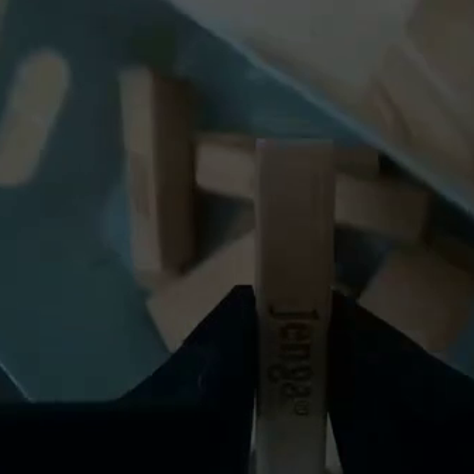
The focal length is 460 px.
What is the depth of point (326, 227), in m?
0.08
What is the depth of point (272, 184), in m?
0.08
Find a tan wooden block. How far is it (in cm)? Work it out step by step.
Location: (294, 301)
Opposite edges: (255, 307), (330, 308)
Size in pixels = √((330 - 255)² + (308 - 307)²) = 75 px
True size ≈ 1.4 cm
Depth = focal length × true size / size in pixels = 460 × 1.4 / 75 = 8.6 cm
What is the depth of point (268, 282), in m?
0.08
